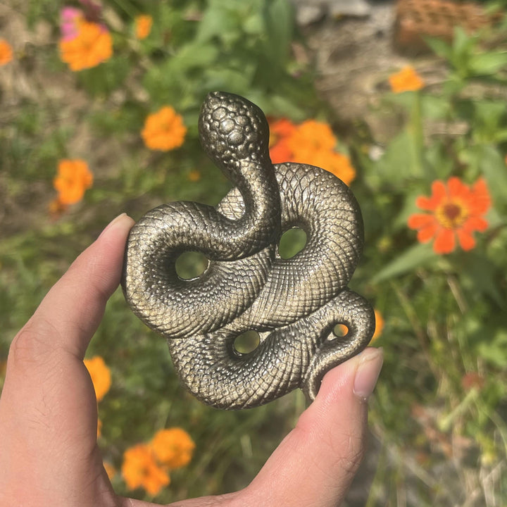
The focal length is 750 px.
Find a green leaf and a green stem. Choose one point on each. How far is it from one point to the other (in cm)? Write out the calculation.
Green leaf: pixel (406, 262), depth: about 47.7 cm
Green stem: pixel (416, 136), depth: about 47.7 cm
Difference across the image: about 8.1 cm
Depth difference = 47.7 - 47.7 = 0.0 cm
Distance = sqrt(difference across the image^2 + depth difference^2) = sqrt(8.1^2 + 0.0^2) = 8.1 cm
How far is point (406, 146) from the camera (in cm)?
49.7
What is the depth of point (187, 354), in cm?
37.0
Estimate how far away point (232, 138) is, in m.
0.358
